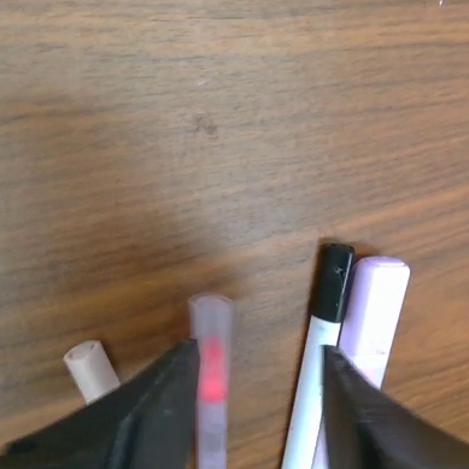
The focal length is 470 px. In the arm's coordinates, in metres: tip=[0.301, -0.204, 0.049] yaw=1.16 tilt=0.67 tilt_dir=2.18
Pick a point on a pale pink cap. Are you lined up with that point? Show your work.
Pale pink cap: pixel (87, 362)
Going straight down, the gripper lands at: (231, 324)
Offset right in the picture ~ -0.050 m
Offset up in the picture ~ -0.006 m
Picture right, in the arm's axes = (cos(yaw), sin(yaw)) = (cos(1.16), sin(1.16)) = (0.399, 0.917)
Picture up, in the arm's axes = (-sin(yaw), cos(yaw)) = (-0.917, 0.399)
Move = offset right * picture right + offset up * picture up = -0.050 * (0.399, 0.917) + (-0.006) * (-0.917, 0.399) = (-0.014, -0.048) m
Target = tip + move = (0.301, -0.204) + (-0.014, -0.048) = (0.287, -0.252) m
Length of the move = sqrt((-0.014)**2 + (-0.048)**2) = 0.050 m
Lined up (within 0.02 m)? 0.050 >= 0.02, so no
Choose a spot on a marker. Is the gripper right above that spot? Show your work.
Marker: pixel (336, 257)
Going straight down, the gripper lands at: (231, 324)
Offset right in the picture ~ 0.042 m
Offset up in the picture ~ 0.021 m
Picture right, in the arm's axes = (cos(yaw), sin(yaw)) = (cos(1.16), sin(1.16)) = (0.399, 0.917)
Picture up, in the arm's axes = (-sin(yaw), cos(yaw)) = (-0.917, 0.399)
Move = offset right * picture right + offset up * picture up = 0.042 * (0.399, 0.917) + 0.021 * (-0.917, 0.399) = (-0.002, 0.047) m
Target = tip + move = (0.301, -0.204) + (-0.002, 0.047) = (0.299, -0.157) m
Length of the move = sqrt((-0.002)**2 + 0.047**2) = 0.047 m
Lined up (within 0.02 m)? 0.047 >= 0.02, so no
